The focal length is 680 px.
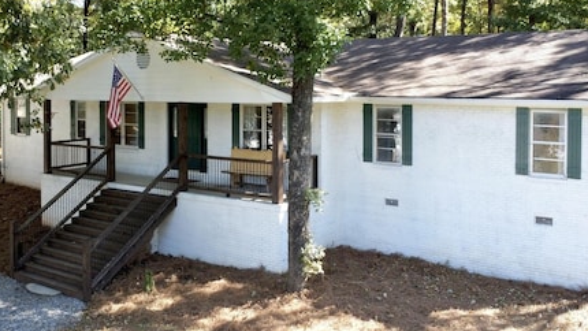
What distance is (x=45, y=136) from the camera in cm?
1692

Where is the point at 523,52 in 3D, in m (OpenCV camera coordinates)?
(5.01, -2.47, 15.42)

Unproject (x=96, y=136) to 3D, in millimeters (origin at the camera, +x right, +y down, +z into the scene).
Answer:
(-5430, -810, 18485)

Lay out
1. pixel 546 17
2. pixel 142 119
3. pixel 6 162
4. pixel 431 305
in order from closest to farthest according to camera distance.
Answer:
pixel 431 305 → pixel 142 119 → pixel 6 162 → pixel 546 17

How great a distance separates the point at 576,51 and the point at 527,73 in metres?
1.60

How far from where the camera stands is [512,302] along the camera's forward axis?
1199cm

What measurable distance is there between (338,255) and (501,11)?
22.8 meters

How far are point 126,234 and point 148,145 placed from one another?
3492 millimetres

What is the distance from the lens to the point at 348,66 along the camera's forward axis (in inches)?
673

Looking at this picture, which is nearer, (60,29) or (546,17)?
(60,29)

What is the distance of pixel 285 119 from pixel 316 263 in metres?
4.29

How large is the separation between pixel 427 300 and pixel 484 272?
6.96 feet

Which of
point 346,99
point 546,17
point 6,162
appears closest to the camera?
point 346,99

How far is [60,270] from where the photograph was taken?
13.6 meters

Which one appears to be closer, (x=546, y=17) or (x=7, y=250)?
(x=7, y=250)

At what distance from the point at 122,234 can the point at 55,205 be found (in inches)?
148

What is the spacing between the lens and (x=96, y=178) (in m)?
16.7

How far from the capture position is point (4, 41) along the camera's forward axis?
12276 millimetres

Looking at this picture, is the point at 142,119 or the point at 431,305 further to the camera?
the point at 142,119

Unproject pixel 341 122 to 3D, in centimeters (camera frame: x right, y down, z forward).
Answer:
(104, -95, 1532)

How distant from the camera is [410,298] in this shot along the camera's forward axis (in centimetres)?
1202

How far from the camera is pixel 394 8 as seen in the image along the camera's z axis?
40.3 ft

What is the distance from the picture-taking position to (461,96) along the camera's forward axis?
1340 centimetres
